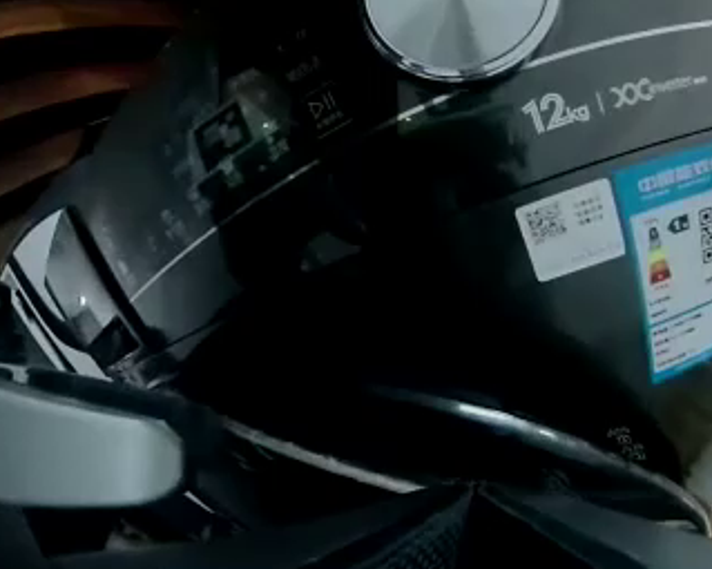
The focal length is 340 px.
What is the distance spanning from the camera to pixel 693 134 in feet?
0.262

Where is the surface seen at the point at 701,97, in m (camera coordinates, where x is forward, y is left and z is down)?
(0.074, -0.118, -0.077)

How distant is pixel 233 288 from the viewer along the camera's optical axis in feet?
0.635

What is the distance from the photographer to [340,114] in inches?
5.17

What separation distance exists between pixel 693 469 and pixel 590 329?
0.171 meters

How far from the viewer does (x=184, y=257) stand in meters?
0.200

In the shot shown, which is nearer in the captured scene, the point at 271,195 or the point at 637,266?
the point at 637,266

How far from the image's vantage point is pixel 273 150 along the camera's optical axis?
14.9 cm

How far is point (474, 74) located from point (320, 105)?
0.205 feet

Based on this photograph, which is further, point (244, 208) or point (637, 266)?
point (244, 208)

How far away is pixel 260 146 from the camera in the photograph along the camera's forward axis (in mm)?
150

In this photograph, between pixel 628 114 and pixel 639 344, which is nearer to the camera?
pixel 628 114

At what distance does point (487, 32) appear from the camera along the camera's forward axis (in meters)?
0.088

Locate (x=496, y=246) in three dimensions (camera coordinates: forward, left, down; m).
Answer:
(0.128, -0.055, -0.016)

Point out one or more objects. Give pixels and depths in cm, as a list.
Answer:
- blue label (697,275): 9.7 cm

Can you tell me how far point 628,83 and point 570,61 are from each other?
23 mm

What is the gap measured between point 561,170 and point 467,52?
54mm

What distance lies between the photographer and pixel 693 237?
93mm
